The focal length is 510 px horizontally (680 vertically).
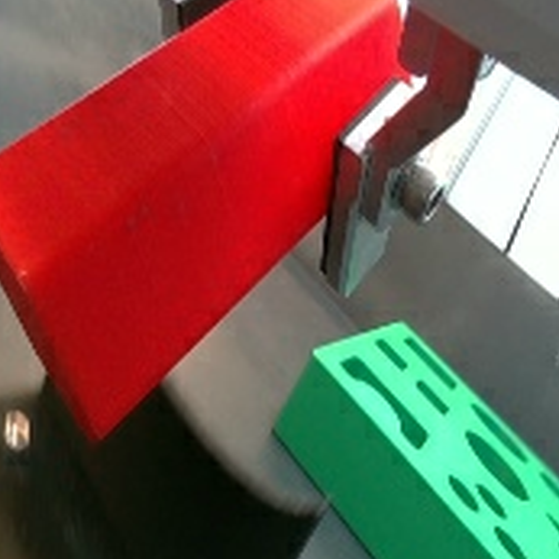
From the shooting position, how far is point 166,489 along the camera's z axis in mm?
178

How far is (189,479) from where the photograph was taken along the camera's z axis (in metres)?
0.17

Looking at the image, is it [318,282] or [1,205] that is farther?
[318,282]

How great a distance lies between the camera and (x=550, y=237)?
3.171ft

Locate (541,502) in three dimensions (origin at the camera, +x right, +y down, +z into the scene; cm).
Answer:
(19.3, 12.4, 37.9)

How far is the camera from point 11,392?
20.6cm

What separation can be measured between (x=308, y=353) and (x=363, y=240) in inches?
12.76

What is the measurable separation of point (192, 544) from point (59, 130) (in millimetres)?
117

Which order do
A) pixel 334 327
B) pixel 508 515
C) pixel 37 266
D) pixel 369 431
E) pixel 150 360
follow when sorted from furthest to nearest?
1. pixel 334 327
2. pixel 508 515
3. pixel 369 431
4. pixel 150 360
5. pixel 37 266

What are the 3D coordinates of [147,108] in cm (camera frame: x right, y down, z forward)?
(-2.7, -2.6, 10.2)

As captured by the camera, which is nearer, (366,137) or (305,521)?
(366,137)

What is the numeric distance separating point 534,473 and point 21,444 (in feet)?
1.30

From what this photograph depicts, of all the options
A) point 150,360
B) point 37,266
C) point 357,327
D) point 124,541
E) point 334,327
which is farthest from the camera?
point 357,327

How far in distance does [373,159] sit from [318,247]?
50.5 centimetres

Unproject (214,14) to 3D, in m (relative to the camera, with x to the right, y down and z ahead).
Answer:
(-0.015, -0.047, 0.119)

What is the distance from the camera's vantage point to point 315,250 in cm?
62.0

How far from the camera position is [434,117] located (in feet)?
0.34

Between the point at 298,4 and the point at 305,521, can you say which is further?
the point at 305,521

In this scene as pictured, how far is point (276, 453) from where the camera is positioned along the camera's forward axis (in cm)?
31.0

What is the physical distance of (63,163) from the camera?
0.308 feet

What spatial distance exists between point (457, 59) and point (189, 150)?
0.170 ft

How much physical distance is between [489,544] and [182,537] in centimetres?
18.2

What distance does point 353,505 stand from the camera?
0.30 metres
